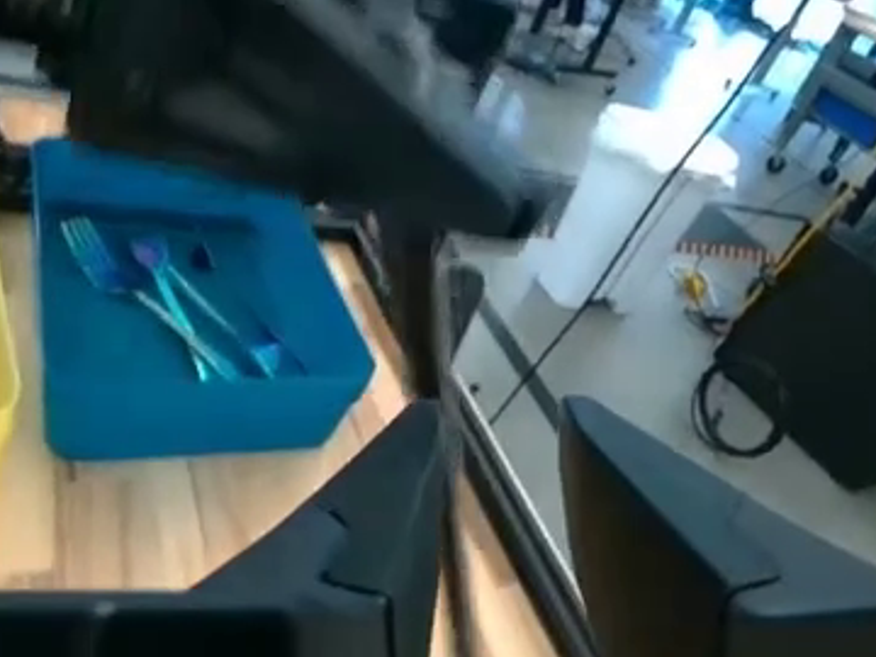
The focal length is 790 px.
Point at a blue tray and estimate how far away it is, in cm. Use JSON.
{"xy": [125, 395], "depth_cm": 40.3}
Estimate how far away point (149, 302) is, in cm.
53.8
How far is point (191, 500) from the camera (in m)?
0.435
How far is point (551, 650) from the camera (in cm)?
44.1
